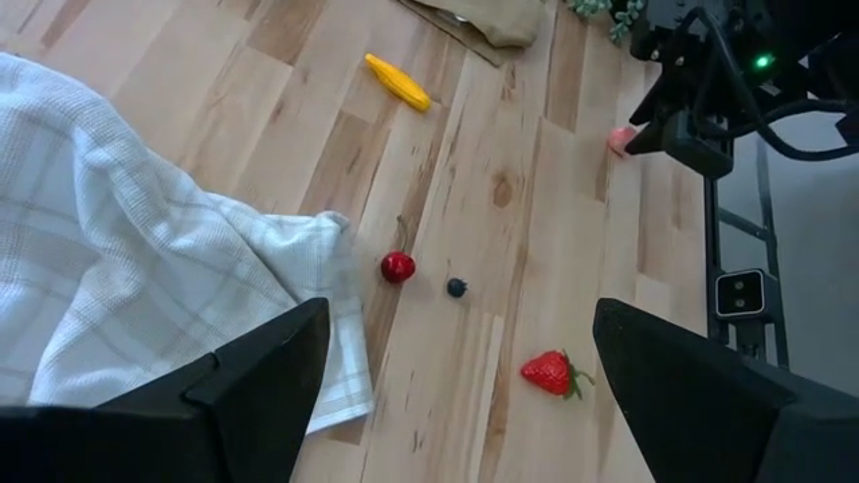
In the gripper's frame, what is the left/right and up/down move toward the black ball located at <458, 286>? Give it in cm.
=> right: 0.9, down: 8.5
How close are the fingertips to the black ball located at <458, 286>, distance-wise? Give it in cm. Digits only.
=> 21.8
